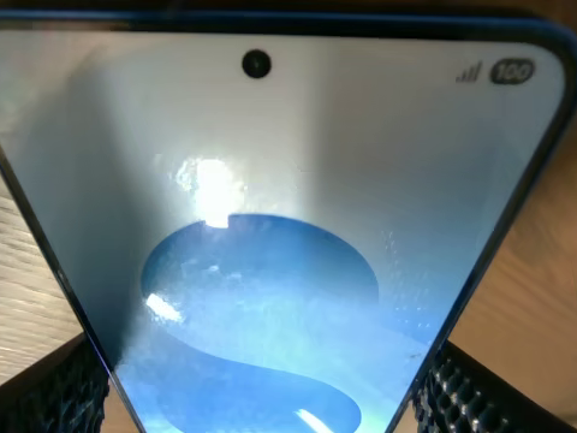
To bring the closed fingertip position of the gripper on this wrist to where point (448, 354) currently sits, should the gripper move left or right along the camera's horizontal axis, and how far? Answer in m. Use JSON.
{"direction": "right", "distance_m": 0.039}

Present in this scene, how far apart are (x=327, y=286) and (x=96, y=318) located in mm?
46

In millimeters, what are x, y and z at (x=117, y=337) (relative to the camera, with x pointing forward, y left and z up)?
(78, 35, -25)

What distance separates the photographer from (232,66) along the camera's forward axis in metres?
0.05

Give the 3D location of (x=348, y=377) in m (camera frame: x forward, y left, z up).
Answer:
(0.087, -0.013, -0.035)

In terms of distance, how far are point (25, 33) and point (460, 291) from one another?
0.08 m

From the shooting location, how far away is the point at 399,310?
0.07 meters

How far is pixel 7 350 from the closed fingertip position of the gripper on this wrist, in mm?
73

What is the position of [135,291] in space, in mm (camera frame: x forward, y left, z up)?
(70, 28, -14)

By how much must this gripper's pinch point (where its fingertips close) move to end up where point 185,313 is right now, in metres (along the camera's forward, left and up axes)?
(-0.021, 0.013, 0.015)

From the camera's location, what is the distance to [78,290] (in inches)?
2.76

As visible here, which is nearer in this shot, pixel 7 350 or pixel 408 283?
pixel 408 283

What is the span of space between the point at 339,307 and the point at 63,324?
0.08 meters

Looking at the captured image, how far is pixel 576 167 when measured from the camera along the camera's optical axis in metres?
0.09

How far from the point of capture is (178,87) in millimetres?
49

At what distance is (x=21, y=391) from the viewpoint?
0.06 meters

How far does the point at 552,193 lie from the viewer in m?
0.10

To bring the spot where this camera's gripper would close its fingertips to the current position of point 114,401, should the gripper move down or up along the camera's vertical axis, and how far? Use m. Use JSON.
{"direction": "down", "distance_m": 0.034}

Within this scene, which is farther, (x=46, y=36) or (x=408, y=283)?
(x=408, y=283)

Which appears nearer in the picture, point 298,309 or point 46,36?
point 46,36

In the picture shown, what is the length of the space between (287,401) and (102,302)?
0.05 metres

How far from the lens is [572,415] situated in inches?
11.62

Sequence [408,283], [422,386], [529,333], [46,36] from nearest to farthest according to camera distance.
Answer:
[46,36]
[408,283]
[422,386]
[529,333]

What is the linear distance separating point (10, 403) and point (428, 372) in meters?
0.08

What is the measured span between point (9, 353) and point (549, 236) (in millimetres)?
154

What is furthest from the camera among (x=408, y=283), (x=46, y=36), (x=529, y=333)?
(x=529, y=333)

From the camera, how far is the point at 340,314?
0.07m
